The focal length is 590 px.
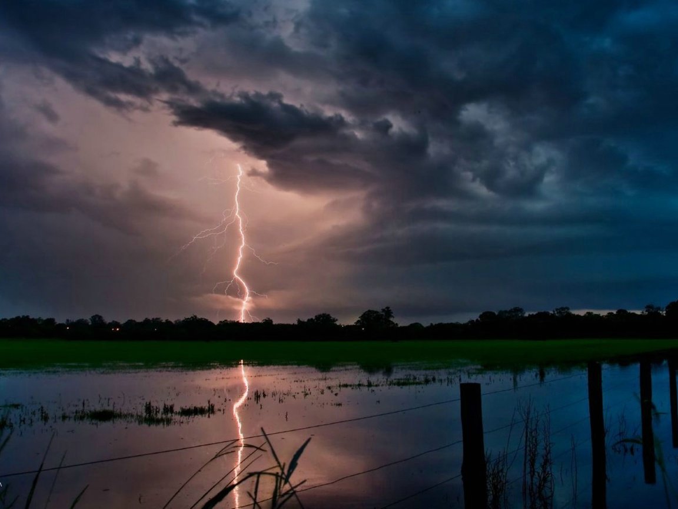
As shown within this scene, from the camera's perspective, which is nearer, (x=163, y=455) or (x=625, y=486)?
(x=625, y=486)

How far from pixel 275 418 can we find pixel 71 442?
636cm

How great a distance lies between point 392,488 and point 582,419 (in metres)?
10.2

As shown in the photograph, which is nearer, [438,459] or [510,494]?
[510,494]

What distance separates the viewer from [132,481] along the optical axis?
42.4ft

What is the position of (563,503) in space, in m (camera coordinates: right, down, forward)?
(4.04, 4.47, 10.67)

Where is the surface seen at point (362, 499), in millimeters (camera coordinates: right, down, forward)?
(448, 4712, 11430)

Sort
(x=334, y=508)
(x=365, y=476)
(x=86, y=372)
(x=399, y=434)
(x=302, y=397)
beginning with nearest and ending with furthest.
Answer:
(x=334, y=508) < (x=365, y=476) < (x=399, y=434) < (x=302, y=397) < (x=86, y=372)

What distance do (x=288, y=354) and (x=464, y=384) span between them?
2288 inches

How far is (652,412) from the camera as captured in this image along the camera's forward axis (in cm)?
370

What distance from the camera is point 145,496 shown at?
38.2ft

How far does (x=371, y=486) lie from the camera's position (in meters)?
12.2

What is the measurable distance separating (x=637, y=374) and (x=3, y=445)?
135ft

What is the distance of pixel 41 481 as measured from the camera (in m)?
13.2

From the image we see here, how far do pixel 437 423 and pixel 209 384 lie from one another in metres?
15.8

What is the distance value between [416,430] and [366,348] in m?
58.0

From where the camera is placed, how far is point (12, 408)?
884 inches

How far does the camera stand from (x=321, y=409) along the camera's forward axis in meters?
21.9

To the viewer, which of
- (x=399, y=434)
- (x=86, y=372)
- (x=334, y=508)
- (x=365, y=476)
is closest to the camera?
(x=334, y=508)

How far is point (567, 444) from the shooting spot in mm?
15852

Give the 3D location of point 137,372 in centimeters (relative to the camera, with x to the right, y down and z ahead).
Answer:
(-1333, 780, 3922)

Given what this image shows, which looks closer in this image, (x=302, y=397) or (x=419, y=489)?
(x=419, y=489)

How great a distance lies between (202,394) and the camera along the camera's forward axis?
2688 centimetres
